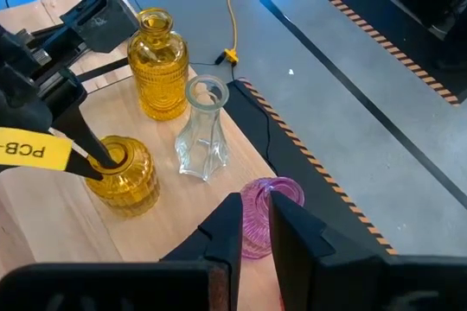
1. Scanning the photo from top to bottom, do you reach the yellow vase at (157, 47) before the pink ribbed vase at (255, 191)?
Yes
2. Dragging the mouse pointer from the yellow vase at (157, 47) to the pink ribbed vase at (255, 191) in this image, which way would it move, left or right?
Right
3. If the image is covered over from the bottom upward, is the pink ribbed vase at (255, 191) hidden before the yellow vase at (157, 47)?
Yes
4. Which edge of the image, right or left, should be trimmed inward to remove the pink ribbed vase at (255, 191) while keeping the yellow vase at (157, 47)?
Right
